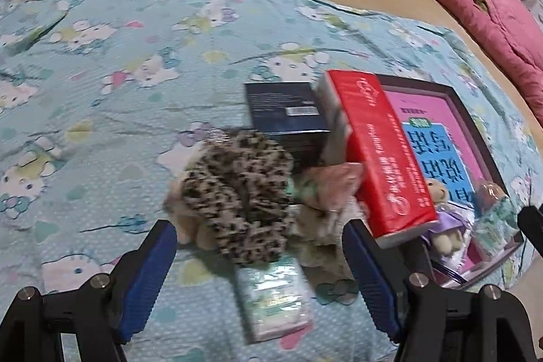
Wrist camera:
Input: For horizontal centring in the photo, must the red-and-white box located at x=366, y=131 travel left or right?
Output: left
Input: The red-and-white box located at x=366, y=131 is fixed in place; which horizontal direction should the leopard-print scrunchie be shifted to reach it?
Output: right
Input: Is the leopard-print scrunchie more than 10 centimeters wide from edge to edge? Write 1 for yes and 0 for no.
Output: 0
